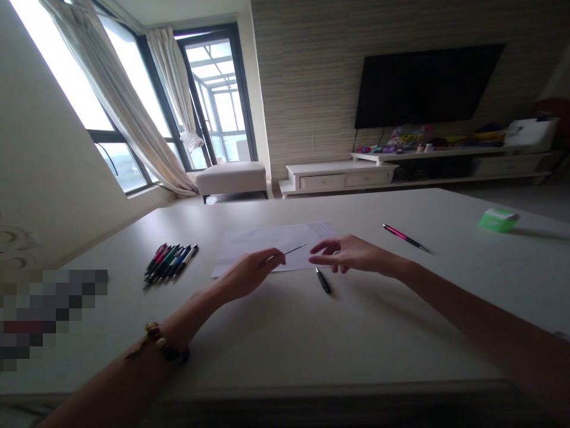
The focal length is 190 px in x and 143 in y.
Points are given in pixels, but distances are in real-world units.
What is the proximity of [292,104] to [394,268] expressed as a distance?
2.139 metres

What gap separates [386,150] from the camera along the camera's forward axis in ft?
6.158

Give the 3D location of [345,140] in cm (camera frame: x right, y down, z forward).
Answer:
(63.2, -102.6, 203.3)

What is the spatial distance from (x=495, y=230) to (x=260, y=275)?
57.2 centimetres

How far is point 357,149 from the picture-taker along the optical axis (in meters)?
2.107

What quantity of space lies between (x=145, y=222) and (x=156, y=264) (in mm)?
2133

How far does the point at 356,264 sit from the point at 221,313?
0.210m

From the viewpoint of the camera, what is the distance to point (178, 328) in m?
0.222

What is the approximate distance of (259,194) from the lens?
6.516 ft

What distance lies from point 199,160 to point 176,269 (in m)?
3.936

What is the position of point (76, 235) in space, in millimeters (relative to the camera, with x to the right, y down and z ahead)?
(-1218, 167, 985)

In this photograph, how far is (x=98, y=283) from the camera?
1.146ft

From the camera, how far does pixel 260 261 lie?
0.295 metres

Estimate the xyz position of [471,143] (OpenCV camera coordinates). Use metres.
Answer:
(1.872, -0.951, 2.080)

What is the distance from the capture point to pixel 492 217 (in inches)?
19.43

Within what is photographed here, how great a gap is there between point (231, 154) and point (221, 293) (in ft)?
18.511

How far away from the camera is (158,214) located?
210.5 centimetres

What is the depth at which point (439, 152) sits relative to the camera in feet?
6.014
